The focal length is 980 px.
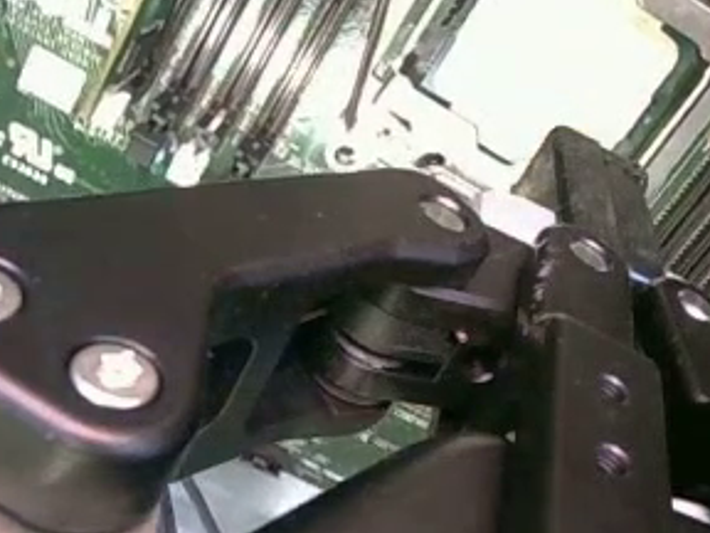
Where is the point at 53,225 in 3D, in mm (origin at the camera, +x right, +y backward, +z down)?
(-24, -84, -3)

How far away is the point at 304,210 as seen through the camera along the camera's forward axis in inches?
4.03

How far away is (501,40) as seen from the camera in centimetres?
21.1

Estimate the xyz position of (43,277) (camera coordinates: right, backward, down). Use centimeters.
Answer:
(-2.3, -7.9, 0.1)

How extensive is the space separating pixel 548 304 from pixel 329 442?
0.593ft

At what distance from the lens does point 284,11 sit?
8.72 inches

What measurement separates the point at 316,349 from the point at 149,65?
0.448 ft

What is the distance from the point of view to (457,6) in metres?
0.211

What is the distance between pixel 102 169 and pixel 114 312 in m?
0.182

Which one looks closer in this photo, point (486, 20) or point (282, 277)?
point (282, 277)

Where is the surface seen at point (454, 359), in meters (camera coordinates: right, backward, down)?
(0.012, -0.113, 0.011)

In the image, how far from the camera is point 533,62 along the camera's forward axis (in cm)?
21.2

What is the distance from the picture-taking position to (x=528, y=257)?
0.406ft

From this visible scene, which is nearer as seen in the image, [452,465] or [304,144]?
[452,465]

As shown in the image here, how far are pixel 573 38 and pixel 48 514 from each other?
16.7cm

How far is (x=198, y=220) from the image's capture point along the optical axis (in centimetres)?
9.3

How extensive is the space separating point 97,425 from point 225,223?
30 millimetres

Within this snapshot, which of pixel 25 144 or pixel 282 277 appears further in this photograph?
pixel 25 144

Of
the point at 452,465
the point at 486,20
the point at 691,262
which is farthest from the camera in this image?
the point at 691,262

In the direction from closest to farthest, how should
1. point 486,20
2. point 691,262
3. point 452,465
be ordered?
point 452,465 → point 486,20 → point 691,262

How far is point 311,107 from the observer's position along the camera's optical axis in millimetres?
234

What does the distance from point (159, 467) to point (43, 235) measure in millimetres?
23

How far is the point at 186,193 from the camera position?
96 millimetres
